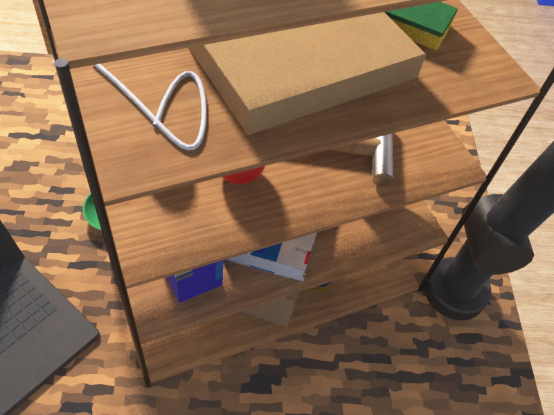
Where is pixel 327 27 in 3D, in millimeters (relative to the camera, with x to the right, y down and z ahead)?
(55, -196, 625)

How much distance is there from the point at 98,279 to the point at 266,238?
1.416ft

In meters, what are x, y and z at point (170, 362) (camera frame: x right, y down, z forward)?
(-0.169, 0.246, 0.908)

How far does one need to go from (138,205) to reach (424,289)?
1.849ft

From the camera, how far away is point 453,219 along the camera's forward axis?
113.5 centimetres

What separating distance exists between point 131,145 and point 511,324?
2.519 ft

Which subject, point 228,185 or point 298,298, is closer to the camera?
point 228,185

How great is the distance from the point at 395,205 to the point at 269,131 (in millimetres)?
238

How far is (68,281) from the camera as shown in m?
0.98

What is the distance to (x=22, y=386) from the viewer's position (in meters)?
0.86

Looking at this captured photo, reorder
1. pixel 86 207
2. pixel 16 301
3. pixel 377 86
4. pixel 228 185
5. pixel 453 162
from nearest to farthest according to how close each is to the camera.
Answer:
pixel 377 86 → pixel 228 185 → pixel 453 162 → pixel 16 301 → pixel 86 207

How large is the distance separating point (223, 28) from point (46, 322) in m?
0.69

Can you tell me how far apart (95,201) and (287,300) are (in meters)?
0.45

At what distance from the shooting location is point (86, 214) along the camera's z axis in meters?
1.04

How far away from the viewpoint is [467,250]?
35.84 inches

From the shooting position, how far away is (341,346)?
957mm

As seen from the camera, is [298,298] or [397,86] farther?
[298,298]

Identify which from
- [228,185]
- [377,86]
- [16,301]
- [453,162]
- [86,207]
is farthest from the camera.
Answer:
[86,207]

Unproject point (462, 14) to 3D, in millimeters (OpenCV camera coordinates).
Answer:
(232, -242, 721)

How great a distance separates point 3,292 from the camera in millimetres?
945

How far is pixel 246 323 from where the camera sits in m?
0.96

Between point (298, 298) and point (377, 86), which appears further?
point (298, 298)

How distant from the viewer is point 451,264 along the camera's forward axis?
97.6 centimetres
